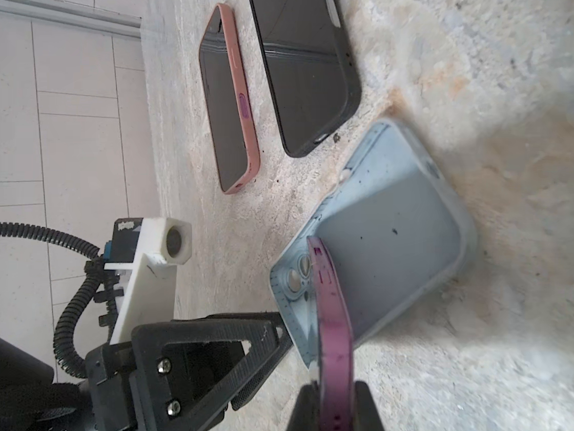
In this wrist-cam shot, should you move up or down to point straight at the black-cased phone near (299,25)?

Up.

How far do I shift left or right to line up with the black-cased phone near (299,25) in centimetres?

Left 1.4 cm.

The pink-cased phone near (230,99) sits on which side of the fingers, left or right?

Left.

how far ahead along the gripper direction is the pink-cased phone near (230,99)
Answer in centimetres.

Around 24.3 cm.

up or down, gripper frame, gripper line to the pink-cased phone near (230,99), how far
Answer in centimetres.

Up 3.1 cm.

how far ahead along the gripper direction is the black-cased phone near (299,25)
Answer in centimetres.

Around 17.2 cm.

